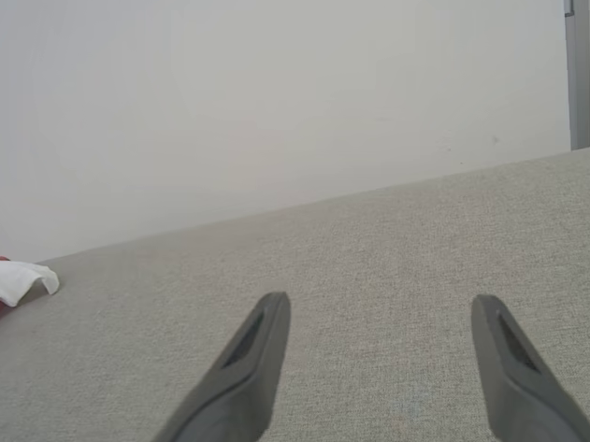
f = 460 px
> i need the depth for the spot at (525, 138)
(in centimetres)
Roughly 60.3cm.
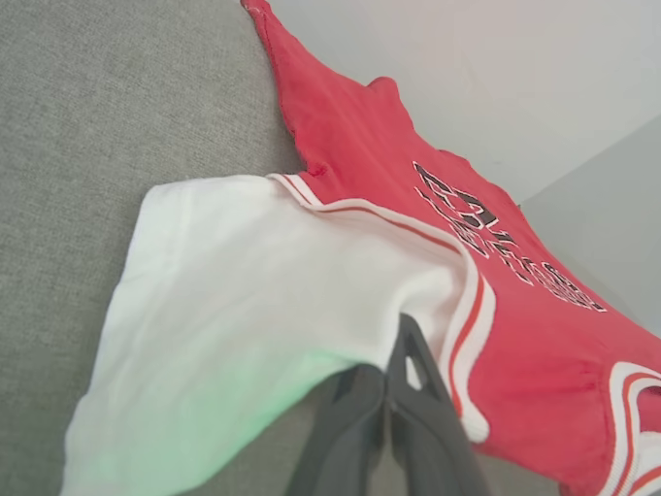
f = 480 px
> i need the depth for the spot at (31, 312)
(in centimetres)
Roughly 17.3cm.
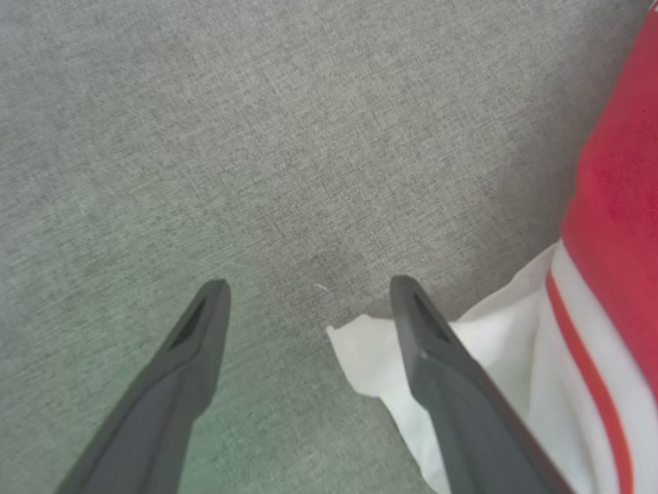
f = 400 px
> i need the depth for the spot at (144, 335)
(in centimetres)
Roughly 13.8cm.
